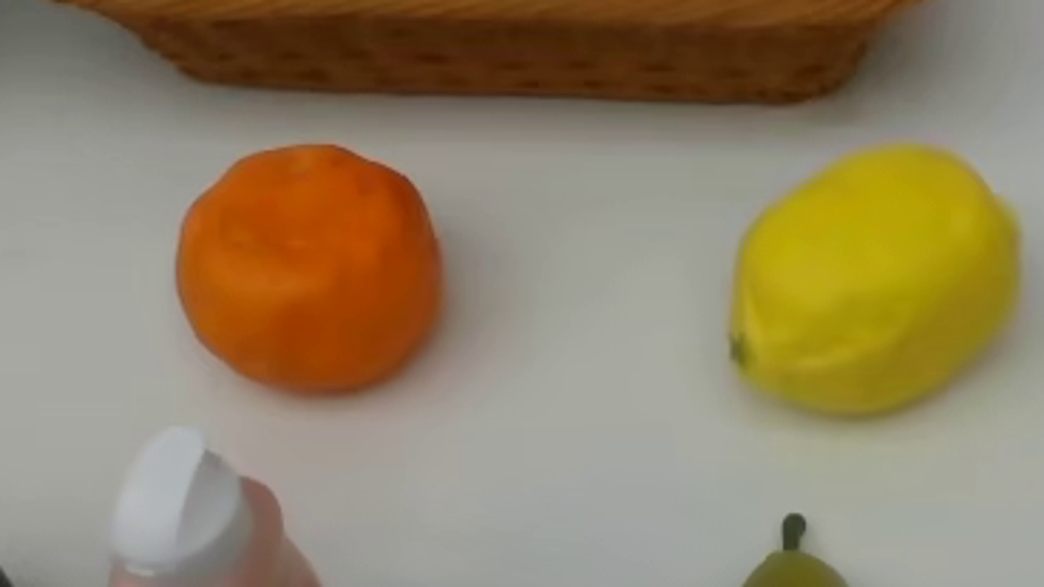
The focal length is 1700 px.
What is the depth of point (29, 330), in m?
0.526
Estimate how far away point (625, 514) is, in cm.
45.9
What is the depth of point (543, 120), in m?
0.565
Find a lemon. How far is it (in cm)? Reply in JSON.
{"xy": [878, 276], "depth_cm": 43.5}
